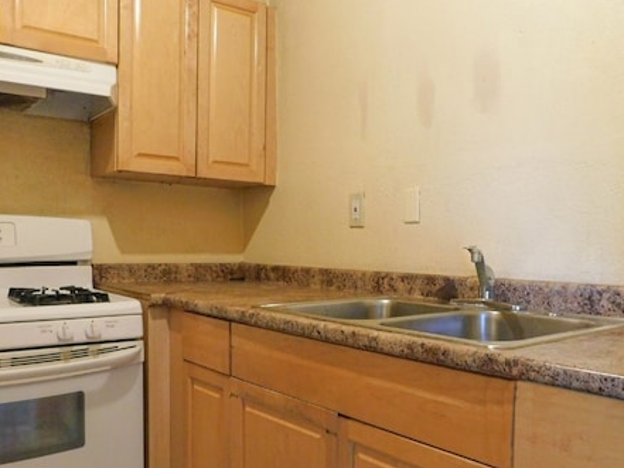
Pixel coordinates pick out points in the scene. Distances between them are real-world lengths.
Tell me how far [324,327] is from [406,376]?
0.75ft

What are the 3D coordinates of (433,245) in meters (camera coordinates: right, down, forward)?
(0.39, 0.04, 1.77)

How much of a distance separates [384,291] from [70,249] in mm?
1150

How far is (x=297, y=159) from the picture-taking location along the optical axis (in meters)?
2.34

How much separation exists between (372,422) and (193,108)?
1.53 meters

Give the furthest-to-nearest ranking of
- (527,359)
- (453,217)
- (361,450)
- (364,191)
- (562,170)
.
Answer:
1. (364,191)
2. (453,217)
3. (562,170)
4. (361,450)
5. (527,359)

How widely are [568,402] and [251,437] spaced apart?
0.90 meters

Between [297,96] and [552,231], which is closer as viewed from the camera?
[552,231]

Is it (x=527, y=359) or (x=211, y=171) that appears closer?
(x=527, y=359)

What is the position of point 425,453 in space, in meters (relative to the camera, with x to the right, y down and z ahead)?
(0.20, 0.39, 0.98)

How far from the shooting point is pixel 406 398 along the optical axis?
1021 millimetres

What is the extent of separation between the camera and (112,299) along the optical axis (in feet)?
6.10

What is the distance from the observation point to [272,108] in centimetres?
246

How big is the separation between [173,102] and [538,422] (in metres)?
1.79

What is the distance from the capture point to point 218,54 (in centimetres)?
231

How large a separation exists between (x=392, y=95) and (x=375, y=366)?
1116mm

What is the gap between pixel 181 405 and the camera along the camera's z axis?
177 centimetres

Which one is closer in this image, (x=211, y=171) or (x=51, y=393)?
(x=51, y=393)

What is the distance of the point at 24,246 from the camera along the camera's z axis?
6.75 ft

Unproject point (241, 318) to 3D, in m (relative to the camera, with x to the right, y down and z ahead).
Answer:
(-0.18, 0.22, 1.46)

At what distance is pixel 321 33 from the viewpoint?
225 cm

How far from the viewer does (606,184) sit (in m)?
1.32

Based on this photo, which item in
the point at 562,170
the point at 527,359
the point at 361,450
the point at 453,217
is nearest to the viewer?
the point at 527,359
